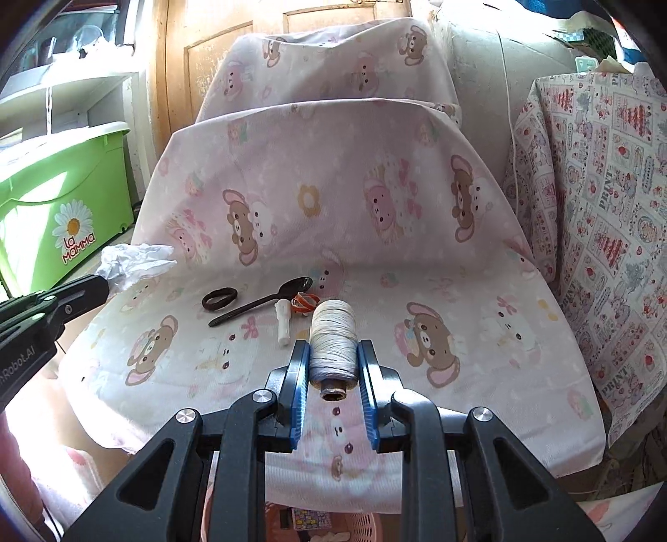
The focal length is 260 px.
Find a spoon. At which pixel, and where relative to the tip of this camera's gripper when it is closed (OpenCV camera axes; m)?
[267, 298], offset (-0.069, -0.018, 0.128)

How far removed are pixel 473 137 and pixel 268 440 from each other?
0.510 metres

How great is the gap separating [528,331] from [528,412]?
3.81 inches

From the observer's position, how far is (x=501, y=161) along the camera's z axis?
37.1 centimetres

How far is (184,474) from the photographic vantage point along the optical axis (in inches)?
1.70

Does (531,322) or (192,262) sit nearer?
(531,322)

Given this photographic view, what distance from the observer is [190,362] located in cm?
19.6

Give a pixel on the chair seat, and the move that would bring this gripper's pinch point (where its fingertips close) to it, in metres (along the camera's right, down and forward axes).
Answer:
(417, 292), offset (0.089, -0.024, 0.136)

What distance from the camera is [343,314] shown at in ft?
0.435

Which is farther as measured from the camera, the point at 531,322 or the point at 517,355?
the point at 531,322

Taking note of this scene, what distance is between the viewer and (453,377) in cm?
17.3

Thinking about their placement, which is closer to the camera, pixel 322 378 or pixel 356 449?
pixel 322 378

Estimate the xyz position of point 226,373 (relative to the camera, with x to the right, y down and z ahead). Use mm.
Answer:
(-87, 76, 187)

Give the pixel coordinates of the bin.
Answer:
(54,209)

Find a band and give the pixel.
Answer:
(220, 298)

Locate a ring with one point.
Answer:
(305, 301)

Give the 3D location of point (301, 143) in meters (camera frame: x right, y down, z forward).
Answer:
(-0.033, -0.142, 0.235)

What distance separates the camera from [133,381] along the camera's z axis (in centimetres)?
17.0

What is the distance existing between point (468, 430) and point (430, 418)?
0.047ft

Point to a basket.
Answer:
(359, 525)

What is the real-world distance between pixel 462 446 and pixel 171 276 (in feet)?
1.269

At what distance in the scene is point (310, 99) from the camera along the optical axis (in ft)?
1.149

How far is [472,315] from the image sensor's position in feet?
0.746
